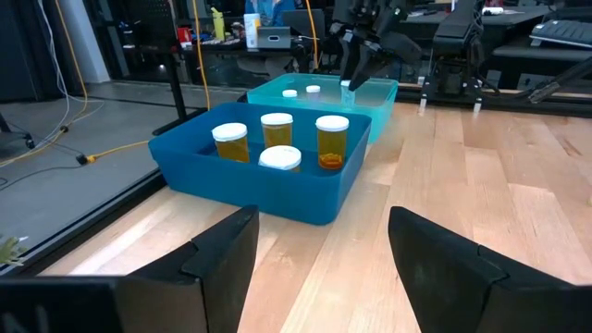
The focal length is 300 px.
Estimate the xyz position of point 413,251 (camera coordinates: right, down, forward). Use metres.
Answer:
(0.033, 0.024, 0.087)

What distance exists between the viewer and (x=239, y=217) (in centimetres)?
9.3

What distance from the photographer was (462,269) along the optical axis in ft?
0.21

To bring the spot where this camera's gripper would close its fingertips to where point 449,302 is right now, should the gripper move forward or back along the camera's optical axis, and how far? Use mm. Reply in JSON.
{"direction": "back", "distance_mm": 40}

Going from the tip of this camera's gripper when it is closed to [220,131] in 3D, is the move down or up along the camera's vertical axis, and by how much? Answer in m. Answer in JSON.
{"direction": "up", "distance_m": 0.069}

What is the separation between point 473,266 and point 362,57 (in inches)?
18.96

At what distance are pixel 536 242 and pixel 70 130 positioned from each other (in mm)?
3396

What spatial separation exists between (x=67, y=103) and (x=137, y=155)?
2044mm

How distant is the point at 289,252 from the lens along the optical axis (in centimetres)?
29.6

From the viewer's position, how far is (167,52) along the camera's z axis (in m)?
1.96

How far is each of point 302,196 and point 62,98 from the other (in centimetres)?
449.2

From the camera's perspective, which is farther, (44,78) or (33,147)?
(44,78)

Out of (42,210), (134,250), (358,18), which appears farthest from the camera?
(42,210)

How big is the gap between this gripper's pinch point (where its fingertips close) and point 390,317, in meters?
0.17

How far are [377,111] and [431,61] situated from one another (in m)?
0.28

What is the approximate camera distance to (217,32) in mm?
1996

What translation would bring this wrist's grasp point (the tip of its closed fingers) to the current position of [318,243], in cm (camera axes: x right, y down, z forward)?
(1.0, 5.6, 19.7)

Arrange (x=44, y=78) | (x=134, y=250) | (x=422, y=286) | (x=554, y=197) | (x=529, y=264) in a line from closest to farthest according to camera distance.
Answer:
1. (x=422, y=286)
2. (x=529, y=264)
3. (x=134, y=250)
4. (x=554, y=197)
5. (x=44, y=78)

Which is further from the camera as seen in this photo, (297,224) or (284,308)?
(297,224)

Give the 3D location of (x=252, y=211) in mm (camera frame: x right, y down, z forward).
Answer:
(-15, 14, 99)

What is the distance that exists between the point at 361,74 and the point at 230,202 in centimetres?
30.8

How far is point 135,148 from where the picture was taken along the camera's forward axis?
2.37m

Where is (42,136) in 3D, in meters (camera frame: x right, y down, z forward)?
(-2.279, -0.299, 2.633)

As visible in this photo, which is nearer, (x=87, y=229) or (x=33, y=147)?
(x=87, y=229)

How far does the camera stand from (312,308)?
24.3 centimetres

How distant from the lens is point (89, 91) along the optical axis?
154.63 inches

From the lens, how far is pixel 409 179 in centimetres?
40.5
